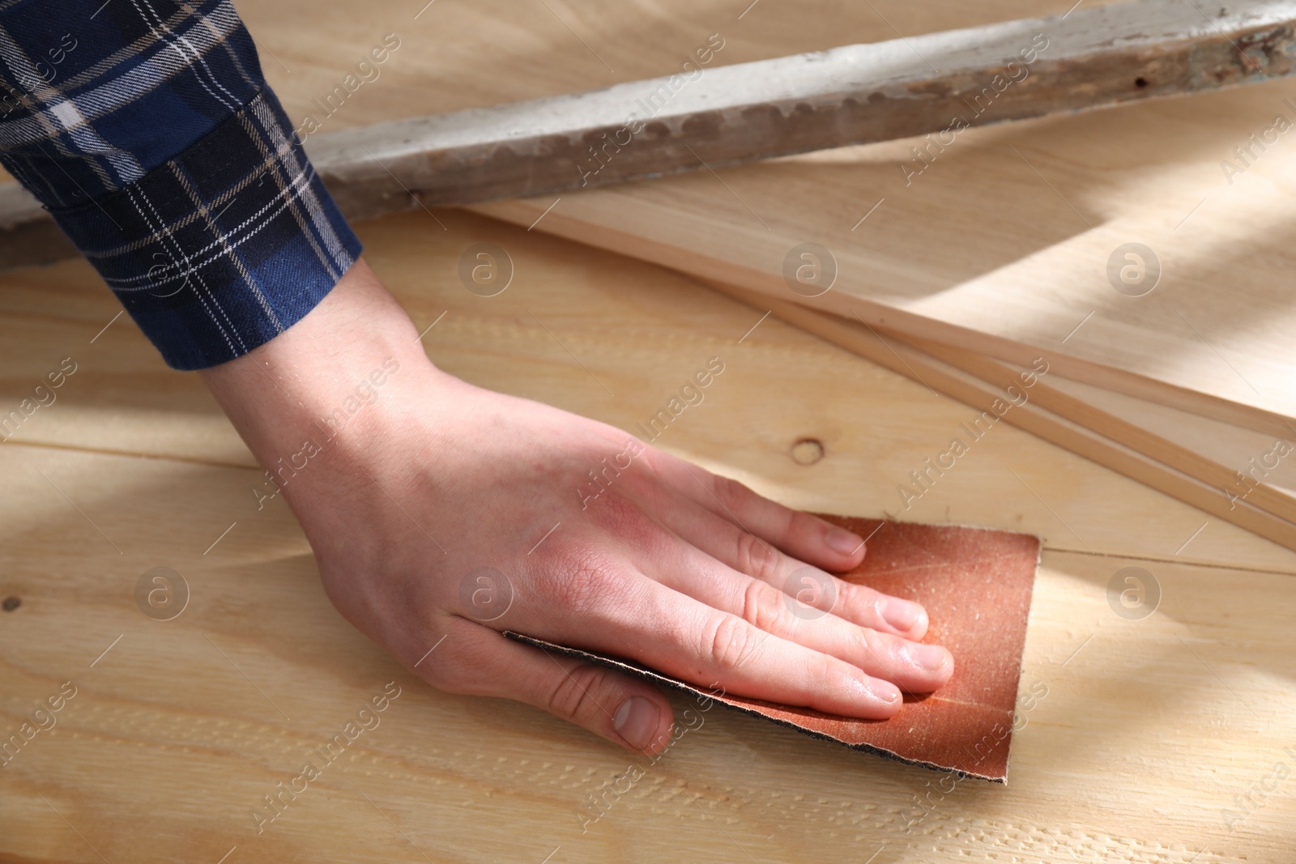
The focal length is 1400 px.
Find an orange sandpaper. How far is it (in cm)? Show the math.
Location: (961, 621)
Edges: (513, 636), (1027, 617)
Size in pixels = sqrt((1027 - 513)**2 + (636 - 617)**2) = 514 px
Physical size ~ 15.1 cm
Depth = focal length * physical size / size in pixels = 1400 * 15.1 / 514 = 41.1 cm
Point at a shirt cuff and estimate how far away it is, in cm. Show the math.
Location: (219, 240)
Edges: (113, 291), (326, 190)
Size in pixels = sqrt((326 - 113)**2 + (291 - 190)**2) = 236 px
Physical size ~ 6.8 cm
Depth = focal length * physical size / size in pixels = 1400 * 6.8 / 236 = 40.3 cm
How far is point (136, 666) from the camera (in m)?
0.435
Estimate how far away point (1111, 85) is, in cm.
45.0
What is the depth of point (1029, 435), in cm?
45.4
